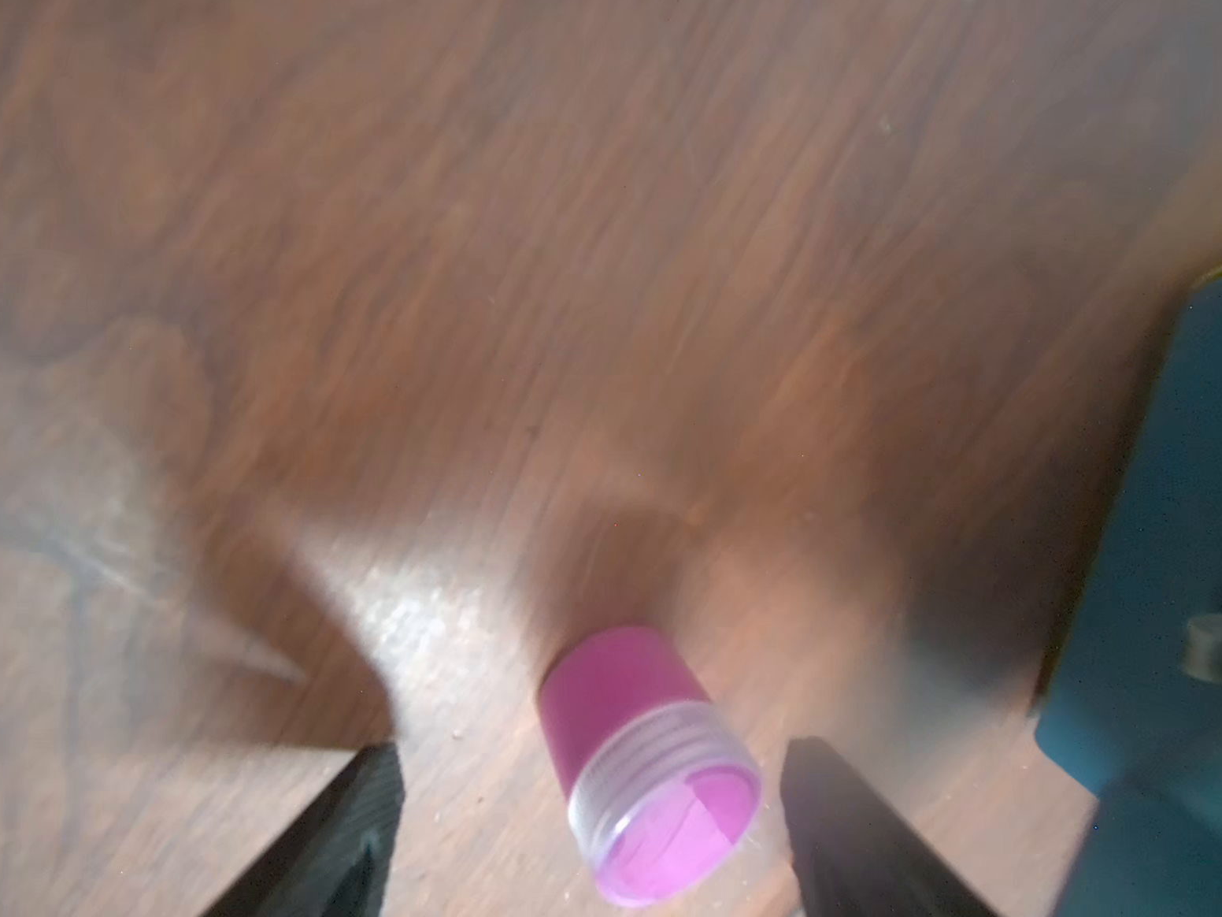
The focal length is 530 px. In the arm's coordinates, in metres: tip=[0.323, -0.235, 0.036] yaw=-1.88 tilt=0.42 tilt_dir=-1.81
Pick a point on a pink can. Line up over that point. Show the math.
Pink can: at (617, 695)
Going straight down, the gripper lands at: (597, 757)
Offset right in the image ≈ 0.005 m
Offset up in the image ≈ 0.009 m
Image right, in the arm's axes = (cos(yaw), sin(yaw)) = (cos(-1.88), sin(-1.88)) = (-0.304, -0.953)
Image up, in the arm's axes = (-sin(yaw), cos(yaw)) = (0.953, -0.304)
Move = offset right × image right + offset up × image up = 0.005 × (-0.304, -0.953) + 0.009 × (0.953, -0.304) = (0.007, -0.008) m
New position = tip + move = (0.323, -0.235) + (0.007, -0.008) = (0.330, -0.243) m
Distance to move = √(0.007² + (-0.008)²) = 0.011 m
Lined up already (within 0.02 m)? 0.011 < 0.02, so yes
